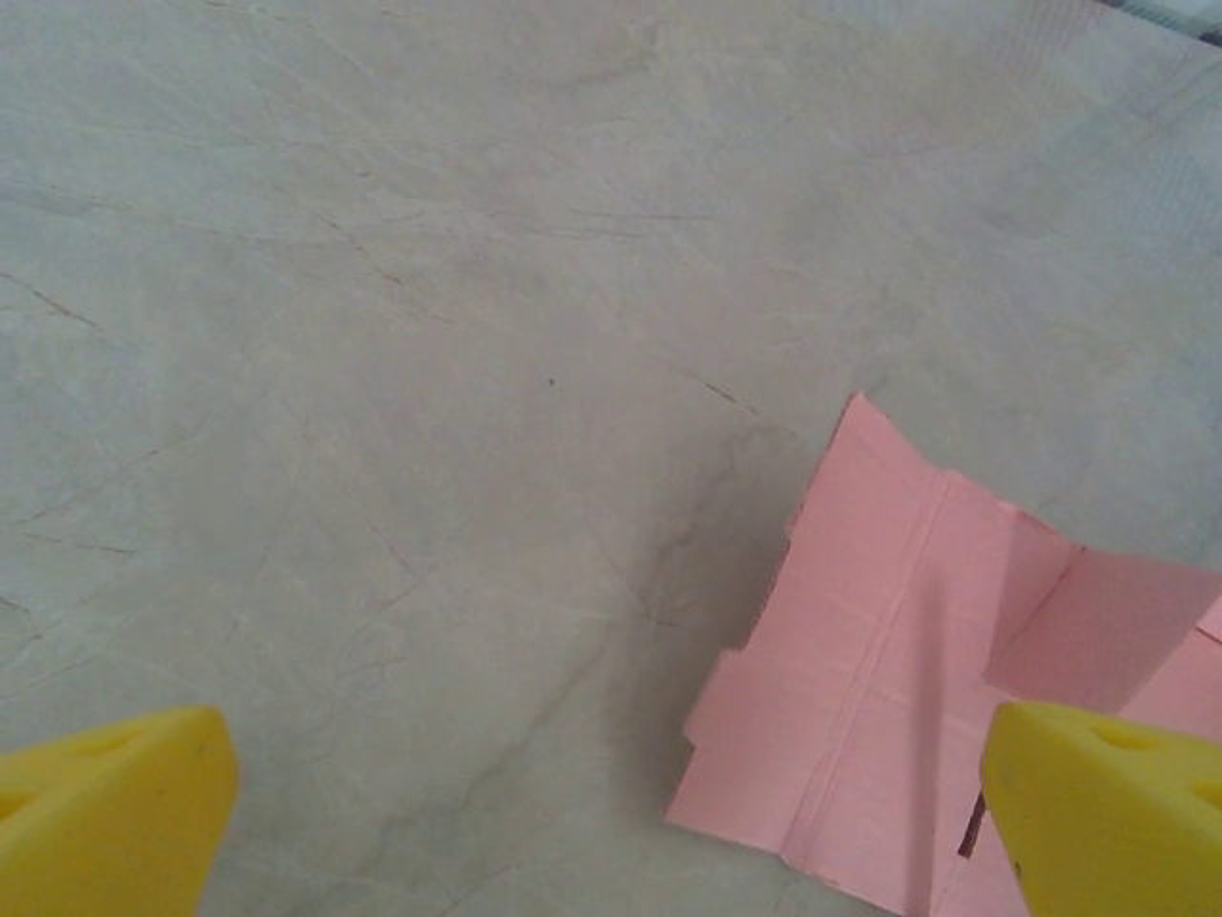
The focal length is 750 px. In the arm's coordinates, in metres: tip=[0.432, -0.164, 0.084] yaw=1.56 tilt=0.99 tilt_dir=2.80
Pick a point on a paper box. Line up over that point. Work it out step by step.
Paper box: at (898, 650)
Where the gripper would land: (458, 776)
Offset right in the image: about 0.094 m
Offset up in the image: about 0.027 m
Image right, in the arm's axes = (cos(yaw), sin(yaw)) = (cos(1.56), sin(1.56)) = (0.011, 1.000)
Image up, in the arm's axes = (-sin(yaw), cos(yaw)) = (-1.000, 0.011)
Move = offset right * image right + offset up * image up = 0.094 * (0.011, 1.000) + 0.027 * (-1.000, 0.011) = (-0.026, 0.094) m
Goal = tip + move = (0.432, -0.164) + (-0.026, 0.094) = (0.406, -0.070) m
Length of the move = sqrt((-0.026)^2 + 0.094^2) = 0.098 m
Lined up already (within 0.02 m)? 0.098 >= 0.02, so no
